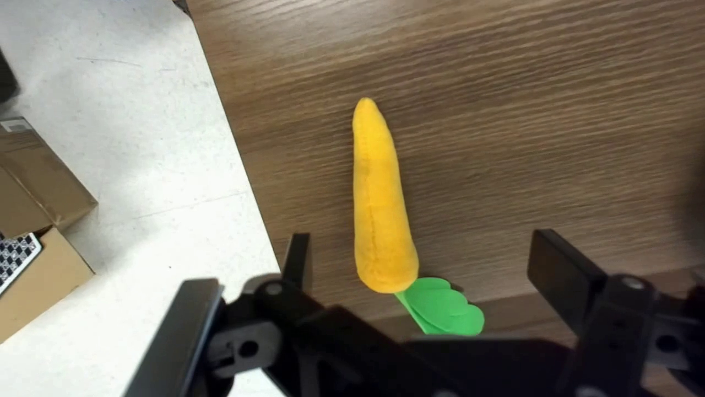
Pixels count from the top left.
* **longest extent of the yellow-orange tapered cloth-looking toy carrot at [385, 250]:** 104 mm.
* **width (the yellow-orange tapered cloth-looking toy carrot at [385, 250]):** 26 mm.
* **the yellow-orange tapered cloth-looking toy carrot at [385, 250] distance to camera:** 212 mm.
